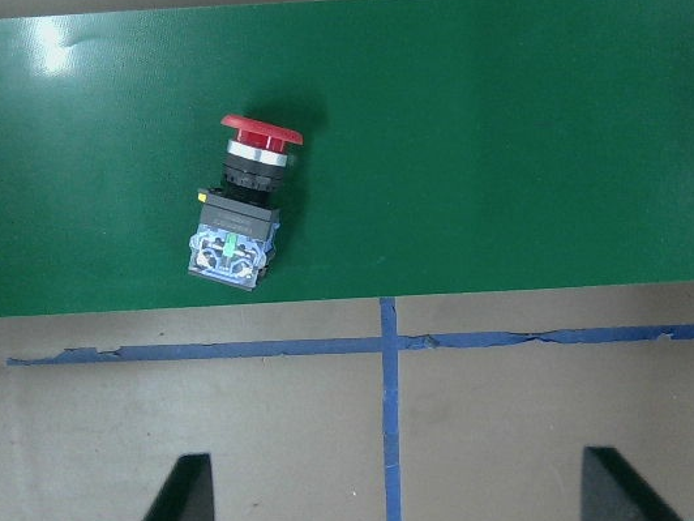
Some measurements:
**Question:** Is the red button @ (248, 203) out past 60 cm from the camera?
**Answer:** no

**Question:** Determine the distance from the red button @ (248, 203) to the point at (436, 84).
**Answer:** 11.0 cm

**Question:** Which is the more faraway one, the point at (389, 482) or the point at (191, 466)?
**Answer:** the point at (389, 482)

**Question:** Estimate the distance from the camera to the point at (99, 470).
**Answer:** 41.1 cm

